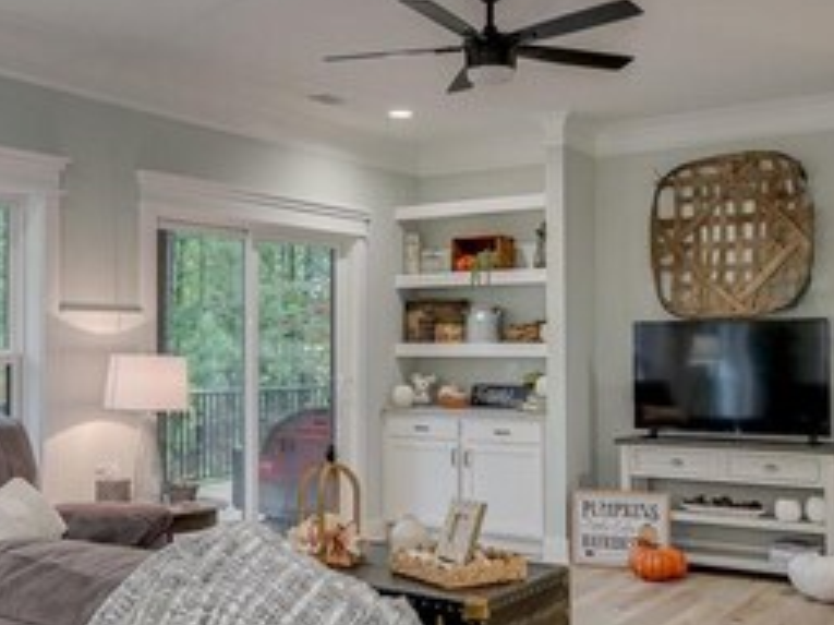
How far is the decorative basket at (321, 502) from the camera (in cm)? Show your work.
Endpoints: (329, 449), (329, 567)
Physical size ≈ 38.5 cm
Size in pixels = 567 - 449 = 118 px
Focal length ≈ 1110 px
Distance from the camera = focal length · physical size / size in pixels = 1110 · 38.5 / 118 = 362.2 cm
